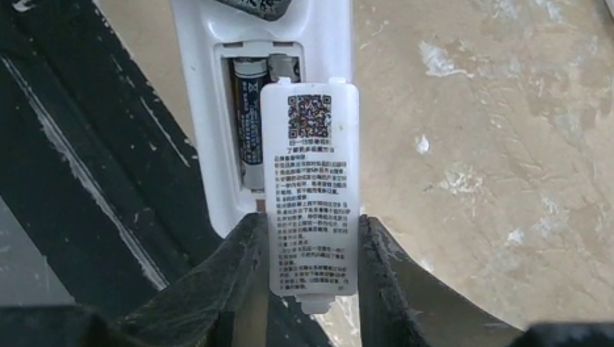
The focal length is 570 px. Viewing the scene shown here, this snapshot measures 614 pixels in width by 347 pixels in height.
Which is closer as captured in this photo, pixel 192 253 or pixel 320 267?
pixel 320 267

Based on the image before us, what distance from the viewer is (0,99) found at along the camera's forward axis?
0.324m

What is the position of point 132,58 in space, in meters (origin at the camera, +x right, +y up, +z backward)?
(-0.098, 0.065, -0.320)

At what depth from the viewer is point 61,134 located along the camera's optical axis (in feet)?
1.075

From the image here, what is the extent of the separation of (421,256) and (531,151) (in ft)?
0.286

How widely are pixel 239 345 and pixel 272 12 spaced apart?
0.268 feet

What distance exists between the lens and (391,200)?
1.077 feet

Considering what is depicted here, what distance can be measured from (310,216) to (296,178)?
1.1cm

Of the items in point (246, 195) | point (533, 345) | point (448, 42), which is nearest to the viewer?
point (533, 345)

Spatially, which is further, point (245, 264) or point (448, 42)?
point (448, 42)

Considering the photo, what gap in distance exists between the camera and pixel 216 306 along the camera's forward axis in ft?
0.279

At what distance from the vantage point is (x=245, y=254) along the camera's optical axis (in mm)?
111

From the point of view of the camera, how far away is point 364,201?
329mm

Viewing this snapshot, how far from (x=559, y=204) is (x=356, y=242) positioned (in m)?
0.224

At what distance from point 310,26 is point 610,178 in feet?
0.822

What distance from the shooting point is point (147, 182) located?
0.331m

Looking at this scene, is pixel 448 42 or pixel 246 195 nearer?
pixel 246 195

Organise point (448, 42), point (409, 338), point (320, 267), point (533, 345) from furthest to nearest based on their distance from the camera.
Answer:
point (448, 42), point (320, 267), point (409, 338), point (533, 345)

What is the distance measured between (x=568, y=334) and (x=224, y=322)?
0.054 metres

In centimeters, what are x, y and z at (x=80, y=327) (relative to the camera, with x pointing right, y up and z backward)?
(-1.4, -1.0, -3.8)

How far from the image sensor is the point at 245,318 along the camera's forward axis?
0.299ft

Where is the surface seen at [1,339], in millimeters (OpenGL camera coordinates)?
(-17, -9, -33)

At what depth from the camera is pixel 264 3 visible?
13.4 centimetres
